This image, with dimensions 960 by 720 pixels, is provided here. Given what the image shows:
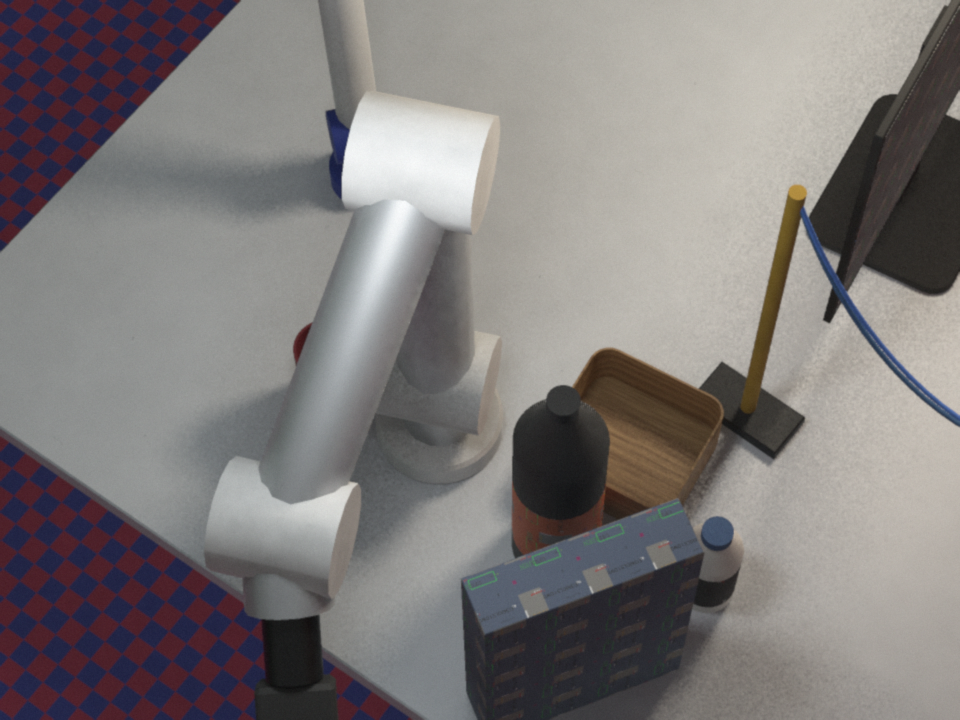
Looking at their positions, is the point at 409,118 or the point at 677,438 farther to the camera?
the point at 677,438

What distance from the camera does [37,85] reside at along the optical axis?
322.6 centimetres

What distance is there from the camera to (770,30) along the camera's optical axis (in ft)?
7.694

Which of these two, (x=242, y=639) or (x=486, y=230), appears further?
(x=242, y=639)

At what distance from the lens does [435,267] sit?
1.746 metres

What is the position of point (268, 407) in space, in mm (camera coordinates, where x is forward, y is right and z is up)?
(2120, -219, -49)

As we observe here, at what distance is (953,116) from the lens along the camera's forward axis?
7.498 ft

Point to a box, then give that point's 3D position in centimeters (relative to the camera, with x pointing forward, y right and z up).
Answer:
[581,617], at (174.6, 8.7, -22.0)

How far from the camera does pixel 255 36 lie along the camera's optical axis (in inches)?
92.47

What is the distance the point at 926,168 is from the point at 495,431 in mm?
579

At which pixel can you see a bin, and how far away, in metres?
(648, 430), 2.099 metres

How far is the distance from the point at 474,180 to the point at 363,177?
3.56 inches

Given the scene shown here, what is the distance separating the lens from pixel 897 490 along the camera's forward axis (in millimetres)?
2068

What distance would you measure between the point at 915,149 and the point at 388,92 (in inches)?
24.19

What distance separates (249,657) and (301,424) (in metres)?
1.159

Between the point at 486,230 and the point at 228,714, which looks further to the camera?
the point at 228,714

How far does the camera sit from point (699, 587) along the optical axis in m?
1.956

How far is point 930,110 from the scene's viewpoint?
1.985 metres

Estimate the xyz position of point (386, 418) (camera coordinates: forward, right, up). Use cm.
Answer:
(207.3, -9.5, -5.9)
